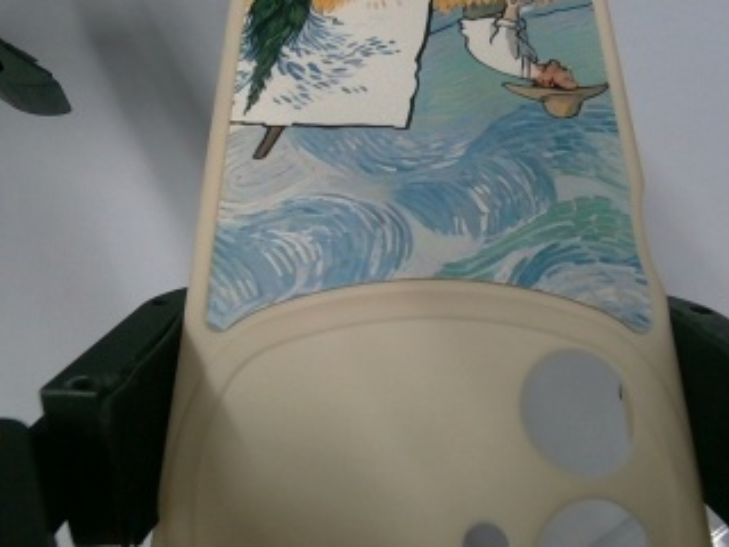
Which one is closer to the lens, the spot at pixel (26, 231) or the spot at pixel (267, 64), in this image?
the spot at pixel (267, 64)

Less than 9 cm from the camera: is that where the spot at pixel (251, 447) is?
yes

The spot at pixel (181, 525) vs the spot at pixel (299, 53): is the first one nearer the camera?
yes

I'd like the distance from the camera to the spot at pixel (570, 333).
roughly 6.7 cm

If I'm looking through this camera, how far away is the spot at pixel (547, 338)?
roughly 6.6 cm

What is the direct line distance between the spot at pixel (299, 53) and the spot at pixel (570, 333)?
roughly 6.3 cm

What distance separates the spot at pixel (26, 231) from the spot at pixel (267, 64)?
roughly 19.4 cm

